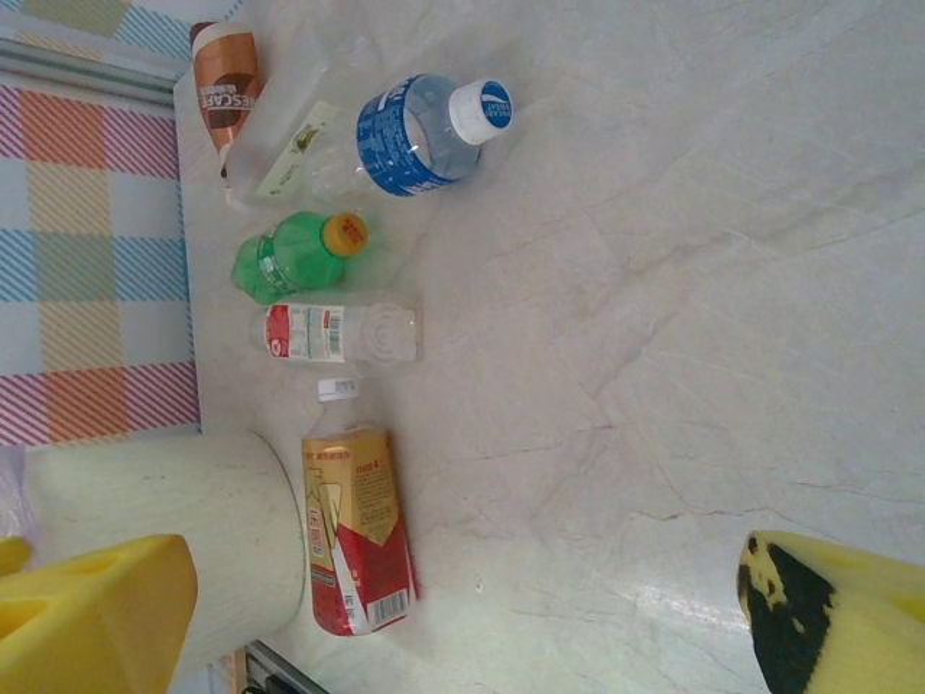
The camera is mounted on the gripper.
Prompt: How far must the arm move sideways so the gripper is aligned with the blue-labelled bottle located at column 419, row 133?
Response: Left by 0.9 in

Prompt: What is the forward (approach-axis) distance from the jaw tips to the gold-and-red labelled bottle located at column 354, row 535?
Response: ~9.1 in

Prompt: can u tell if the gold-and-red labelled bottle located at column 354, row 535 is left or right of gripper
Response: Left

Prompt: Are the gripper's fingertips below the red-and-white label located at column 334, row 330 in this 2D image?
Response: Yes

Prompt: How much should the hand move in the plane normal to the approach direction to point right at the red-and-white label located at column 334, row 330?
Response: Left by 3.3 in and down by 3.3 in

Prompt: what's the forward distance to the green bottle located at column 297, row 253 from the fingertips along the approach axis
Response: ~13.7 in

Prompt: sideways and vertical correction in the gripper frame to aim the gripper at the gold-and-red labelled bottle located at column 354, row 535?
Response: Left by 2.9 in and down by 8.7 in

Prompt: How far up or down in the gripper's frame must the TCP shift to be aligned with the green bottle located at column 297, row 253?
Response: Down by 2.1 in

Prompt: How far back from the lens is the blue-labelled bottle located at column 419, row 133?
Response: ~12.4 in

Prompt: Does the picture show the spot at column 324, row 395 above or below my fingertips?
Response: Above

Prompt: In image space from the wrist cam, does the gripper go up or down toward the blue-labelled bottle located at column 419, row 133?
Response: Up

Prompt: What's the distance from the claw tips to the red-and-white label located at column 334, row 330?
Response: ~11.9 in

